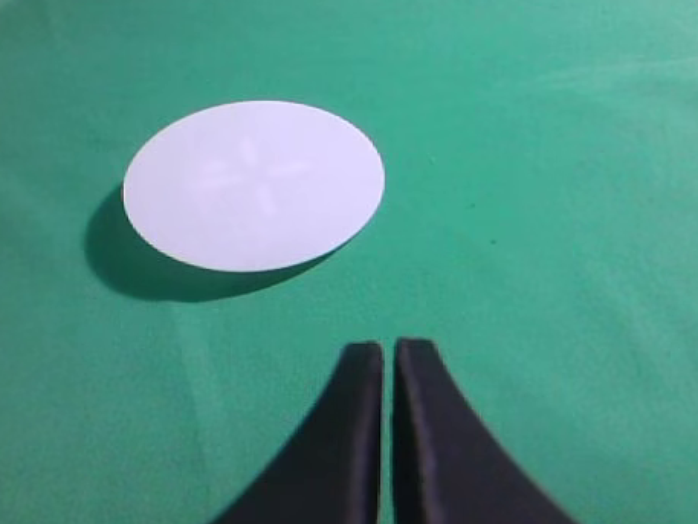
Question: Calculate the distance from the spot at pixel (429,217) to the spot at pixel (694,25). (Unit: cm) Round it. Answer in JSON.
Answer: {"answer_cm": 20}

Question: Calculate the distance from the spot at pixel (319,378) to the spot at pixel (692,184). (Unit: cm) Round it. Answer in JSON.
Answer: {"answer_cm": 18}

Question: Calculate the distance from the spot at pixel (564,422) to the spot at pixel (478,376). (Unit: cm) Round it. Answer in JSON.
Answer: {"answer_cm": 3}

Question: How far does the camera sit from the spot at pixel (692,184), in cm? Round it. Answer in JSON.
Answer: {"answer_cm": 31}

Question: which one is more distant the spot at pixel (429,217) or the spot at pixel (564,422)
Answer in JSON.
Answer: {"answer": "spot at pixel (429,217)"}

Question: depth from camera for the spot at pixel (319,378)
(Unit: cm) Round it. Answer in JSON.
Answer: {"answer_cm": 27}

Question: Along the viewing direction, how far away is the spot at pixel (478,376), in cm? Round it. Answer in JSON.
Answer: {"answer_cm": 26}

